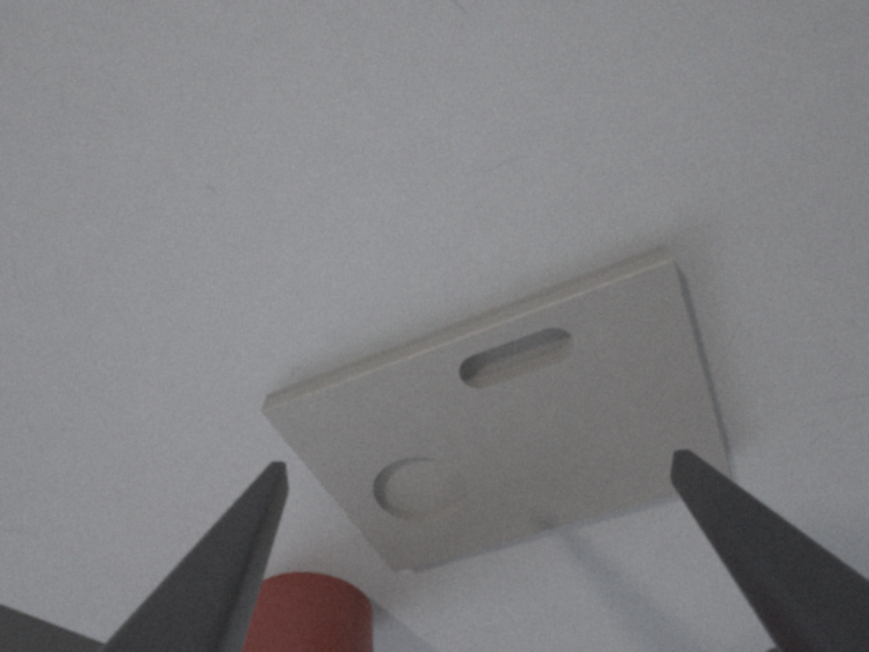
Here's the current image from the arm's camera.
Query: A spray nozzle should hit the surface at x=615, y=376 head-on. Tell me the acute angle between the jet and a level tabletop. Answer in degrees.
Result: About 90 deg
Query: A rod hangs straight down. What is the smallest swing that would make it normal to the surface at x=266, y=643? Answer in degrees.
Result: About 83 deg
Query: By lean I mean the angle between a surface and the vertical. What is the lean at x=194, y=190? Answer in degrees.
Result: About 90 deg
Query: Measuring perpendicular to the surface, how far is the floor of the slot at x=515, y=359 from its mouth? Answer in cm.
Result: About 0.5 cm
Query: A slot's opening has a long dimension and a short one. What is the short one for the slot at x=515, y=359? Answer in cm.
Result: About 1.2 cm
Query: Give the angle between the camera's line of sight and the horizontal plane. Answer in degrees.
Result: About 56 deg
